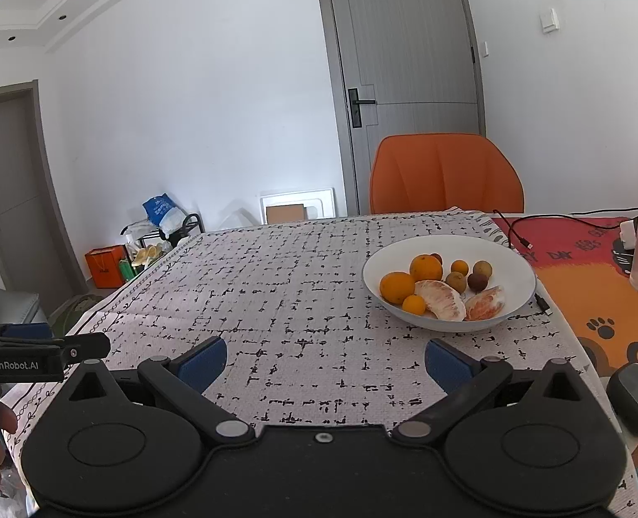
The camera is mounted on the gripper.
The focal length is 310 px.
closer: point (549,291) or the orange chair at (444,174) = point (549,291)
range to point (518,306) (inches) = 10.1
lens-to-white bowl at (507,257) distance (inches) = 13.6
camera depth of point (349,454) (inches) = 1.9
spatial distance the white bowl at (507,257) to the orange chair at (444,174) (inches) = 23.1
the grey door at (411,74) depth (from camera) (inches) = 58.6
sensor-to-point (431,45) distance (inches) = 54.6
